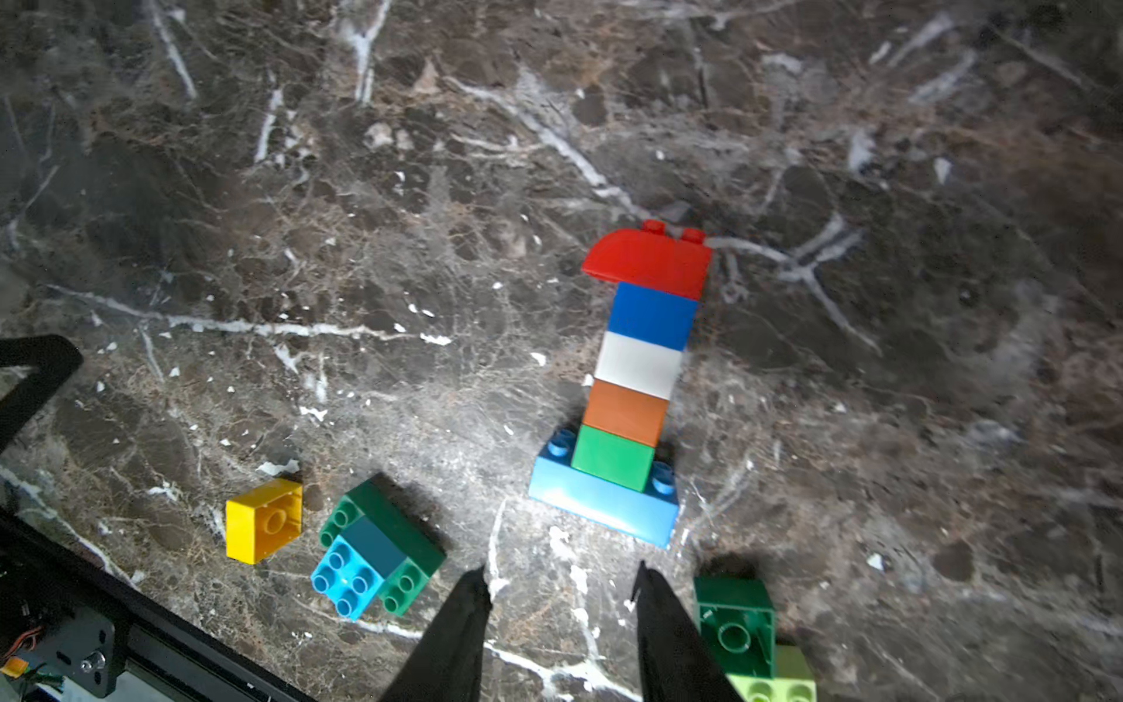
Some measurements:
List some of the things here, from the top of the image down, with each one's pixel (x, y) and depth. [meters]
1. red toy brick: [648, 258], 0.154 m
2. blue toy brick: [653, 316], 0.156 m
3. white toy brick: [649, 368], 0.159 m
4. orange toy brick: [633, 415], 0.163 m
5. green toy brick: [626, 463], 0.166 m
6. blue toy brick: [650, 515], 0.166 m
7. yellow toy brick: [262, 520], 0.221 m
8. light blue toy brick: [357, 564], 0.195 m
9. blue toy brick: [342, 575], 0.196 m
10. lime green toy brick: [402, 587], 0.208 m
11. lime green toy brick: [736, 616], 0.178 m

